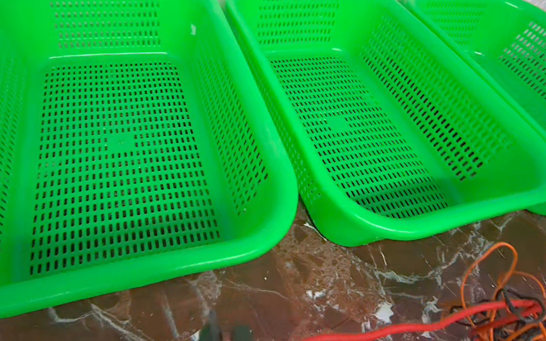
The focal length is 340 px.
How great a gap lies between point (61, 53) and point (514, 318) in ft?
1.777

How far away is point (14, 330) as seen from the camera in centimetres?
24.7

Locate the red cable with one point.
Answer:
(347, 339)

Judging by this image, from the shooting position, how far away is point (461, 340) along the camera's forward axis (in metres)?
0.347

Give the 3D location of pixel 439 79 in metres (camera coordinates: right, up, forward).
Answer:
(0.207, 0.110, 0.462)

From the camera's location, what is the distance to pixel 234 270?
0.324 meters

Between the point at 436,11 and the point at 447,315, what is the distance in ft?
1.496

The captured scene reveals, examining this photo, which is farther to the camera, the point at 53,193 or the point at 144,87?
the point at 144,87

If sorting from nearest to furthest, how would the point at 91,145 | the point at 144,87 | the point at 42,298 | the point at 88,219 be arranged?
the point at 42,298
the point at 88,219
the point at 91,145
the point at 144,87

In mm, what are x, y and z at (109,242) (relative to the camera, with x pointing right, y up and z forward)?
(-150, -61, 299)

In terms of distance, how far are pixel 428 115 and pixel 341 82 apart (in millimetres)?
126

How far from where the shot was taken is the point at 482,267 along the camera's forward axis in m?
0.404

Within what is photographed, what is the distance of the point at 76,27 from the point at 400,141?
0.452 meters

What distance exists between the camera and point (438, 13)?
0.600 meters

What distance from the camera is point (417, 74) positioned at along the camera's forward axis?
488 millimetres

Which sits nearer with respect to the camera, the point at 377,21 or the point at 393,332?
the point at 393,332

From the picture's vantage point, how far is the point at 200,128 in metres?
0.401

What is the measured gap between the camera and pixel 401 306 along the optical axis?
1.148 ft
